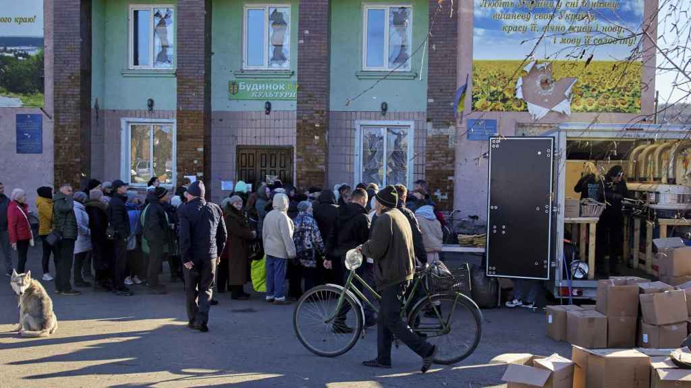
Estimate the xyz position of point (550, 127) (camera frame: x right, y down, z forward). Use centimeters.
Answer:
(498, -162, 1627)

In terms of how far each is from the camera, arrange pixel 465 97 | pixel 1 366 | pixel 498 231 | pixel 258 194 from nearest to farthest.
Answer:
1. pixel 1 366
2. pixel 498 231
3. pixel 258 194
4. pixel 465 97

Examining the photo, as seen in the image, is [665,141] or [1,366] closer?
[1,366]

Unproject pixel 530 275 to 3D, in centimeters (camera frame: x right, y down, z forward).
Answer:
(281, 125, 1016)

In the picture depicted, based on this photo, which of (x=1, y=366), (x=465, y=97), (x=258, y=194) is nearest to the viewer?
(x=1, y=366)

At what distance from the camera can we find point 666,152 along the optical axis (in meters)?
11.2

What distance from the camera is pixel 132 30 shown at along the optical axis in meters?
17.8

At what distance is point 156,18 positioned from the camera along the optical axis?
58.3 ft

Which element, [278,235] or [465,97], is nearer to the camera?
[278,235]

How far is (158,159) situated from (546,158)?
442 inches

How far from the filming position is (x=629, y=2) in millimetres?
16000

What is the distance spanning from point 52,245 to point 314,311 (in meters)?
5.49

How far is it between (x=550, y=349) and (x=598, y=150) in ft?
19.5

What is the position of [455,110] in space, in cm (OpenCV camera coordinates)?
(269, -205, 1633)

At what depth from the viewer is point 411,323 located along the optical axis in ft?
23.7

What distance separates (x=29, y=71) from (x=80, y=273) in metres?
8.21

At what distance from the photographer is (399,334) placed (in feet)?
22.4

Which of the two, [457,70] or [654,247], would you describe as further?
[457,70]

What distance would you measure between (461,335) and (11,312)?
21.5ft

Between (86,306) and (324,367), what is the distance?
476 cm

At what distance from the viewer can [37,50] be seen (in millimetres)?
17312

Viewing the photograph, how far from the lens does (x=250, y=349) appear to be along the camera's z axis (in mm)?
7871

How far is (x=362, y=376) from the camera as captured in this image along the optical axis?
6.87 metres
